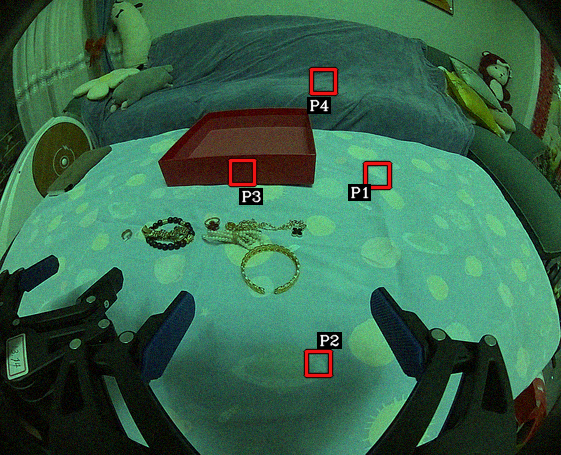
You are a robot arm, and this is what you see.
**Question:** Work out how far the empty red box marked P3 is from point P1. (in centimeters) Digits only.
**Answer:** 22.2

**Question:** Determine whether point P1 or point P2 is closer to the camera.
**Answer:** point P2

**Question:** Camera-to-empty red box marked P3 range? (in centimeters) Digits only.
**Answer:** 29.7

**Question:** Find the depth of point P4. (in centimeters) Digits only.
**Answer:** 91.1

